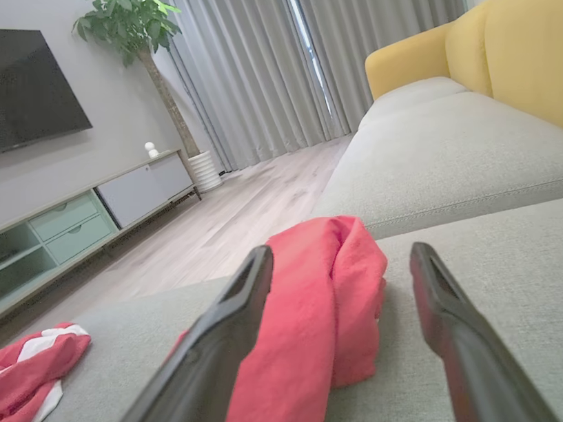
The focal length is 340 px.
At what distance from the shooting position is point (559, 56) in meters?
0.632

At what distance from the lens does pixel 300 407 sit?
175mm

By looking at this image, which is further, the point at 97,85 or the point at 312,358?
the point at 97,85

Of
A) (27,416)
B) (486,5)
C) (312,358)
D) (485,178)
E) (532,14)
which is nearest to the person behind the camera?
(312,358)

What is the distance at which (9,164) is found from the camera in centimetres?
233.7

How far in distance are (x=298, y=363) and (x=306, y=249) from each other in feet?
0.281

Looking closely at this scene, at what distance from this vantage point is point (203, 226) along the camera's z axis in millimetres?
2388

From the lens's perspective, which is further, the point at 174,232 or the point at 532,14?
the point at 174,232

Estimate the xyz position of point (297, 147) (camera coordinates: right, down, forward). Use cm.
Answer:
(18.7, -71.8, 391.3)

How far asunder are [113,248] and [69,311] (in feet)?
3.251

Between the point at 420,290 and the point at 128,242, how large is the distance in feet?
9.668

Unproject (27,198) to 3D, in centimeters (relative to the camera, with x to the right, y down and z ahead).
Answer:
(-158.4, -7.4, 237.7)

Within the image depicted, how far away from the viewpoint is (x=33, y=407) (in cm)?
34.7

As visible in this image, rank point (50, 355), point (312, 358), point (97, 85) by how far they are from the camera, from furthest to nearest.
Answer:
point (97, 85) → point (50, 355) → point (312, 358)

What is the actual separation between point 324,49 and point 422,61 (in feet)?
4.168

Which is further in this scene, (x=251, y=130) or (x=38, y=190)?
(x=251, y=130)

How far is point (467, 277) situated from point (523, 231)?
3.77 inches

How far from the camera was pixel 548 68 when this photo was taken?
69.5 centimetres

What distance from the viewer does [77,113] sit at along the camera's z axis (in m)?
2.721

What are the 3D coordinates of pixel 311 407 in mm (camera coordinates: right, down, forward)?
(15, 106, 177)

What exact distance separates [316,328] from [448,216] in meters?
0.409

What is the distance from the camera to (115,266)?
7.579 feet

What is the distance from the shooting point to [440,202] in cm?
52.5
